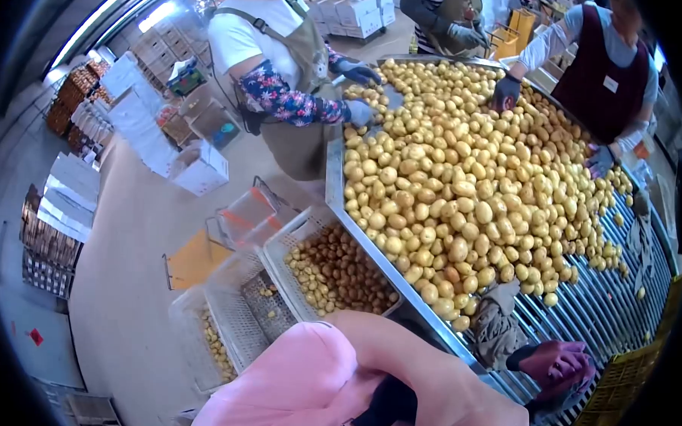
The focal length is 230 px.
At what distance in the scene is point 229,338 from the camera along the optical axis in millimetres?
817

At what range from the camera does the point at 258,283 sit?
3.863 feet

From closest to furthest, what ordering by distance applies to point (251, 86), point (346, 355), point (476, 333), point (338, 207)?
point (346, 355), point (476, 333), point (251, 86), point (338, 207)

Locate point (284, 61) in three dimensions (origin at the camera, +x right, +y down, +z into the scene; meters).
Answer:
(-0.156, -0.413, 0.529)

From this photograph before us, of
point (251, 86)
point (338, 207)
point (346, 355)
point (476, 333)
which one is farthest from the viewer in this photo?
point (338, 207)

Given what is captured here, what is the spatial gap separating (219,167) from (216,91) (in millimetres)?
829

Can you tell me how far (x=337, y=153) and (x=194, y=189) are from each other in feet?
5.887

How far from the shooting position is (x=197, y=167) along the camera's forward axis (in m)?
1.648

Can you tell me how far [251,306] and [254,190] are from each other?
639 millimetres

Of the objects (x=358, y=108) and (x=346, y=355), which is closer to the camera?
(x=346, y=355)

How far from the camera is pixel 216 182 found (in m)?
1.912

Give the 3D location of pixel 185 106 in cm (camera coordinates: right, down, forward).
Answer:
(-151.4, -101.2, 172.2)

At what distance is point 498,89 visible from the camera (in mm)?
551

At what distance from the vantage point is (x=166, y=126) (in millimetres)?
1758

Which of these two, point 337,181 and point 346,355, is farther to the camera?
point 337,181

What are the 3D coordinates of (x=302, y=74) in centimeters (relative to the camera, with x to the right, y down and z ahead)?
(-10.7, -38.8, 56.9)

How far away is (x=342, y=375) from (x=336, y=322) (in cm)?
7.4

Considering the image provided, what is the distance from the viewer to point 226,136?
1996mm

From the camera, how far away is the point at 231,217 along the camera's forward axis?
3.058 feet

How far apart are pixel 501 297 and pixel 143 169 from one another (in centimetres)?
307.7

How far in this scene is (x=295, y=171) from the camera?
94.3 centimetres

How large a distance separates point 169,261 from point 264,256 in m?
0.575

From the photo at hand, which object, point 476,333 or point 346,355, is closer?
point 346,355
